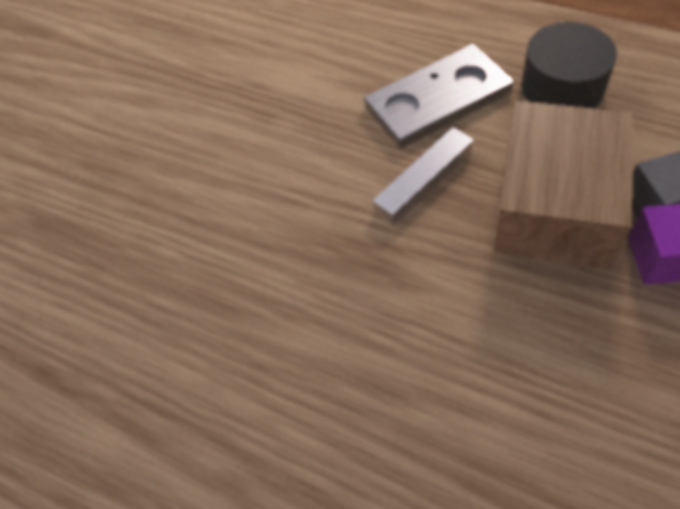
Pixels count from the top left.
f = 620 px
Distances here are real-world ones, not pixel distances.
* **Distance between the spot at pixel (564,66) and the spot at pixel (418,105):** 8.5 centimeters
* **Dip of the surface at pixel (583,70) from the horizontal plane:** 2°
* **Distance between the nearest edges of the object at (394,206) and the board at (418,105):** 1.2 centimeters
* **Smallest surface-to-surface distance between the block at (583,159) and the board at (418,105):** 3.5 centimeters
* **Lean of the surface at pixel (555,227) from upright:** 1°
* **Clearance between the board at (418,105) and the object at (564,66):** 0.6 centimeters
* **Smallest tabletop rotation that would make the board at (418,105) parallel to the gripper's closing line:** 32°
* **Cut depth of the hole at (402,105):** 0.4 centimeters
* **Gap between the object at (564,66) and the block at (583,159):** 3.0 centimeters
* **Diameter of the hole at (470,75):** 2.0 centimeters
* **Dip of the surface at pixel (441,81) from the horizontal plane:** 3°
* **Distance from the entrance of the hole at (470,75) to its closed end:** 0.5 centimeters
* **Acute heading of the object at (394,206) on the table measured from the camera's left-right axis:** 45°
